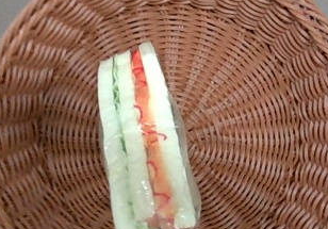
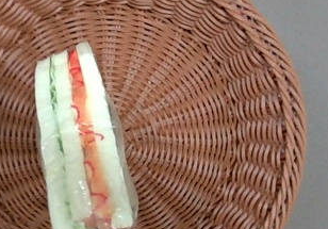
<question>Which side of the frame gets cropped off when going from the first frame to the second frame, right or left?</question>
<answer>Left.</answer>
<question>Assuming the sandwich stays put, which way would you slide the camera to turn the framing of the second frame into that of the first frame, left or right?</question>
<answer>Left.</answer>
